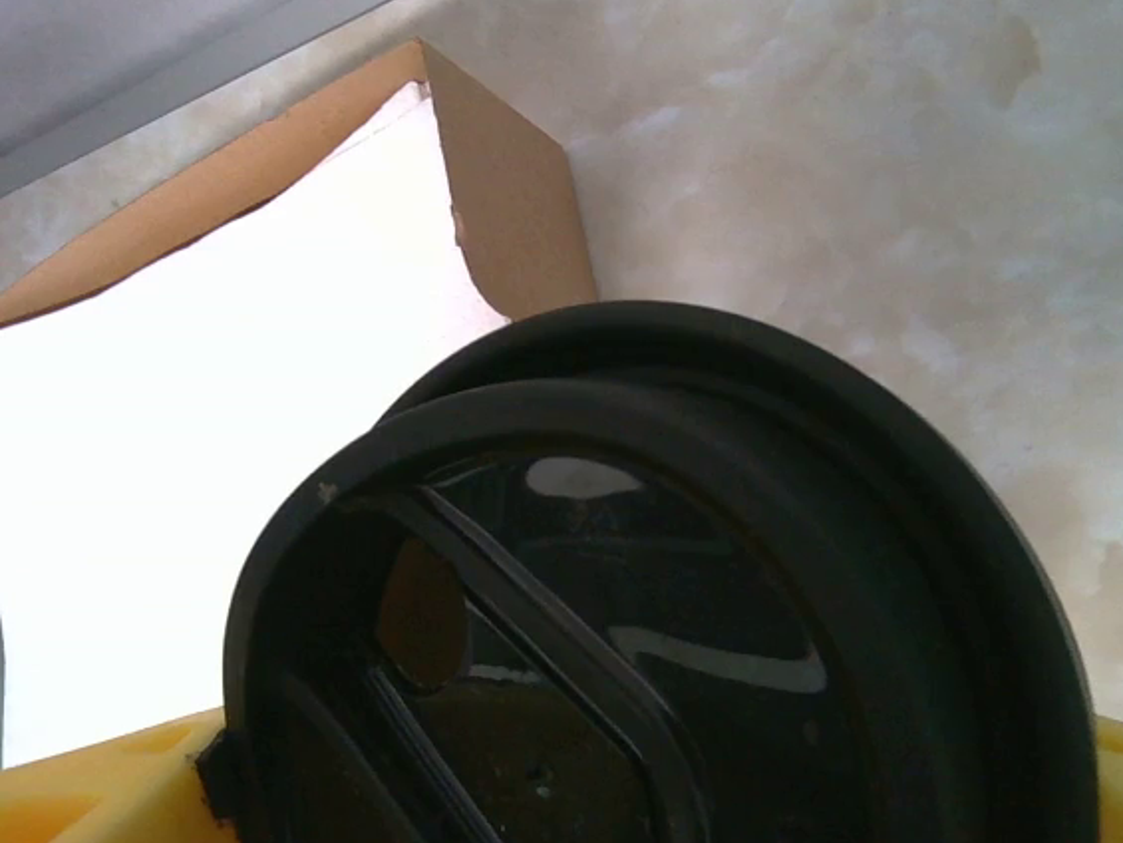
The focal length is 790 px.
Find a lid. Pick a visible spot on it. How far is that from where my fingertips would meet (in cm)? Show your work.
Where the fingertips would meet: at (641, 745), depth ≈ 9.3 cm
Lid: at (650, 625), depth ≈ 6.6 cm
Forward = object depth − fingertip depth = 6.6 − 9.3 = -2.7 cm
Right of the fingertips ≈ 0.1 cm
Down from the fingertips ≈ -2.1 cm
Distance = √(forward² + right² + down²) = √((-2.7)² + 0.1² + (-2.1)²) = 3.4 cm
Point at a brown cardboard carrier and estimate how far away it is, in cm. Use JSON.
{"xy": [519, 227], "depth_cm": 17.4}
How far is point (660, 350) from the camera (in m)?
0.073
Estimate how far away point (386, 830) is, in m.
0.076
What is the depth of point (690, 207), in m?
0.198
